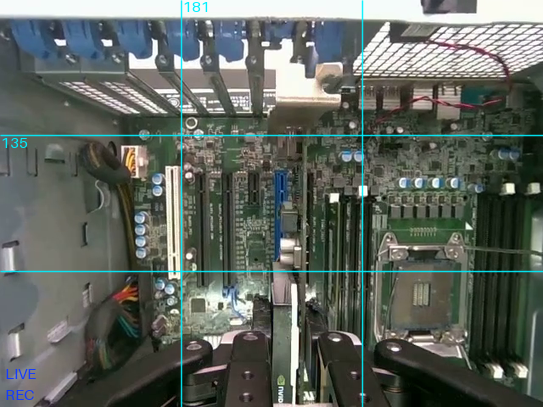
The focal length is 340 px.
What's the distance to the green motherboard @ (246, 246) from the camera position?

266 millimeters.

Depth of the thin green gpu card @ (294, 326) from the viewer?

131 millimeters.

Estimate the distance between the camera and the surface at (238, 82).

172 millimeters.

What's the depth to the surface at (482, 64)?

193 millimeters.

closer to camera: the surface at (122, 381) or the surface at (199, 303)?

The surface at (122, 381).

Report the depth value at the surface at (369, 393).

75 millimeters.

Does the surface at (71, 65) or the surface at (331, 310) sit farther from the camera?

The surface at (331, 310).

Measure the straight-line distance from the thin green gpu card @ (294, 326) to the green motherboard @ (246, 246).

139 millimeters.

